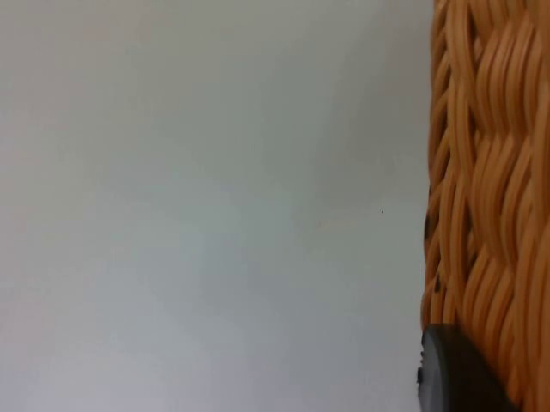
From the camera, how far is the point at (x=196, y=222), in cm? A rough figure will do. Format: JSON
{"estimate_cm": 29}
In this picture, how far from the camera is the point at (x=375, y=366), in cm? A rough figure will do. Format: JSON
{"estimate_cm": 35}
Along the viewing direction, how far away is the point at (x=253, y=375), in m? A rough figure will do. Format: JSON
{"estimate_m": 0.31}
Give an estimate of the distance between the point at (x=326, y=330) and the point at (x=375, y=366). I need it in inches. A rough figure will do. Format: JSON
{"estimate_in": 2}
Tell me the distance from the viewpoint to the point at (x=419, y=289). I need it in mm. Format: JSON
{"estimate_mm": 370}
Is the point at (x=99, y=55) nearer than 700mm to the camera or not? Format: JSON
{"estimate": true}
